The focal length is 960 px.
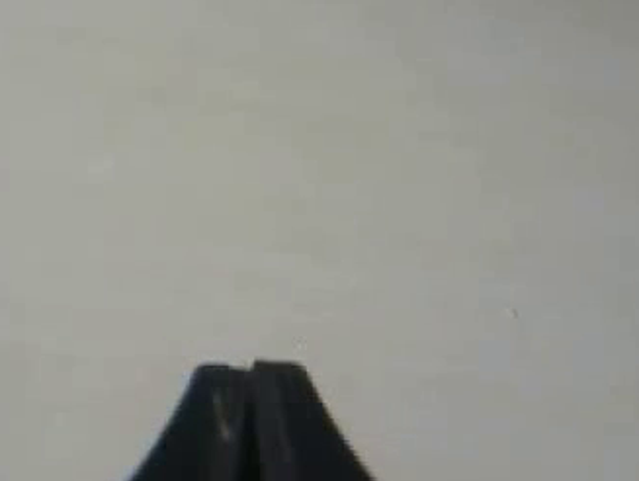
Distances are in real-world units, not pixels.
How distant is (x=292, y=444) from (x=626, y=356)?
1.155 ft

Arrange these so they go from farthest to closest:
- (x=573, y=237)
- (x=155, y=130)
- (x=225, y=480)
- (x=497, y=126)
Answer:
1. (x=497, y=126)
2. (x=573, y=237)
3. (x=155, y=130)
4. (x=225, y=480)

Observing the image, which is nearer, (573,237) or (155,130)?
(155,130)

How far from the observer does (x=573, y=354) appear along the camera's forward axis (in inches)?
16.24

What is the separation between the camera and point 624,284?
0.45m

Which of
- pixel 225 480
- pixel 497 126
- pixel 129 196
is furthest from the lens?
pixel 497 126

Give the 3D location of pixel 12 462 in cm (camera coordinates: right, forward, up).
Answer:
(-9.8, 30.8, -7.0)

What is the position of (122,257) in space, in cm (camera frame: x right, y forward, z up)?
(-7.7, 37.3, -0.7)

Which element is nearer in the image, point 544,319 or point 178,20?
point 544,319

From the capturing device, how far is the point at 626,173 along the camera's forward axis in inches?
19.97

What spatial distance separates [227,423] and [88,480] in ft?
0.75

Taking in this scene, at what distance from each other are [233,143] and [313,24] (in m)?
0.12

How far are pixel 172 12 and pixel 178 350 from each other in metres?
0.21

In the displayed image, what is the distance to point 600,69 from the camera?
0.57 metres

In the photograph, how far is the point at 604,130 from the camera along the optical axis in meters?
0.53

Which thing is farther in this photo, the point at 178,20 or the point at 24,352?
the point at 178,20

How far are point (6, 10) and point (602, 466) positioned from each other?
329 mm

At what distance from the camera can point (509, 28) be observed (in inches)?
22.50

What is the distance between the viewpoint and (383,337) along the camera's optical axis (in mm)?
387

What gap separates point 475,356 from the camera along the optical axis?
0.40m

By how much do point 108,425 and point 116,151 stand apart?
0.433ft

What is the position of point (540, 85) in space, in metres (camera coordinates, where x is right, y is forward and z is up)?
(0.122, 0.540, 0.087)

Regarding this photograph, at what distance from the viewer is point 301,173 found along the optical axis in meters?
0.43
